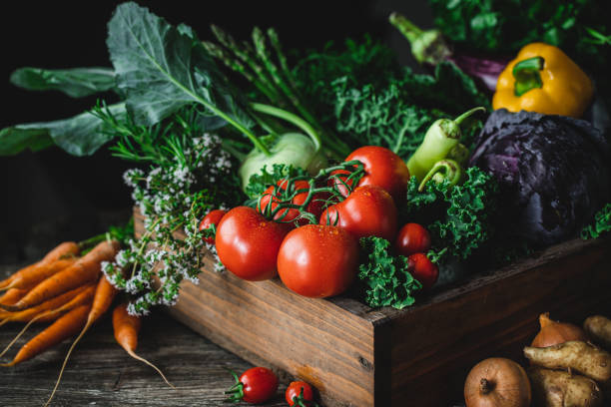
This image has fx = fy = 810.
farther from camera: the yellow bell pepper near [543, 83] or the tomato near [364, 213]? The yellow bell pepper
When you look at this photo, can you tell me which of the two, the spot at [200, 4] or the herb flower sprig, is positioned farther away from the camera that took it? The spot at [200, 4]
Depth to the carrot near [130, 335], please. 79.5 centimetres
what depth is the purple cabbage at 79.1 centimetres
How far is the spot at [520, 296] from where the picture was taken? 72.5 centimetres
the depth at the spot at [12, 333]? 85.0 centimetres
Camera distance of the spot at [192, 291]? 82.6 centimetres
